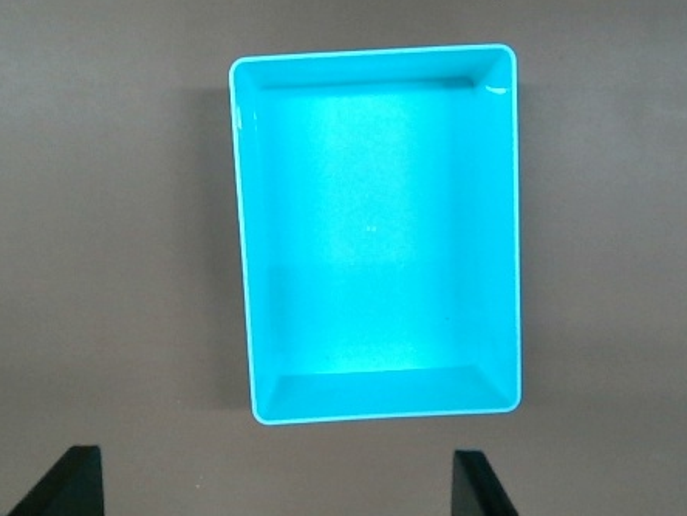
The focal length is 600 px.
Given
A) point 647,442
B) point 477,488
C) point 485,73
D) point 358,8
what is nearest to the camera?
point 477,488

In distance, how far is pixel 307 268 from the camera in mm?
614

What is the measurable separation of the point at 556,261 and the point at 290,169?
292 millimetres

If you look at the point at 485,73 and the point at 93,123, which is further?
the point at 93,123

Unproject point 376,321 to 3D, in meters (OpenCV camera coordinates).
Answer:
(0.034, 0.065, 0.624)

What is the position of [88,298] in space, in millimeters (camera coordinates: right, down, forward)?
(-266, 42, 617)

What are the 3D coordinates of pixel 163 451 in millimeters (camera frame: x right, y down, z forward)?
(-195, 209, 643)

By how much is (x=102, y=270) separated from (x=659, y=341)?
23.33 inches

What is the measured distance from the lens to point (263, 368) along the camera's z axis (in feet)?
1.828

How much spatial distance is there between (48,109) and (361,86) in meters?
0.316

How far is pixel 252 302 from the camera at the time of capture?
526 millimetres

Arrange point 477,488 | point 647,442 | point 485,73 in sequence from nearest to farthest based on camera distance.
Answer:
point 477,488, point 485,73, point 647,442

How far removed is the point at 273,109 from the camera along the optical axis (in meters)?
0.591

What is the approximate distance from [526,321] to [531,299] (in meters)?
0.024

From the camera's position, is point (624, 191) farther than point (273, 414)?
Yes

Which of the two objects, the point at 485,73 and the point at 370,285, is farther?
the point at 370,285

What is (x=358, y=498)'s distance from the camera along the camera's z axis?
2.162 ft

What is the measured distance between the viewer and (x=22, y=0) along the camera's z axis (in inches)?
22.53

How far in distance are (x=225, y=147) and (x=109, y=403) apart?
0.981ft

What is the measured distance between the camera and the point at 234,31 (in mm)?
586

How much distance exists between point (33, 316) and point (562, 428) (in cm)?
57.7

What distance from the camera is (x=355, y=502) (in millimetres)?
660

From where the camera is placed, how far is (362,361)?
63.0 cm
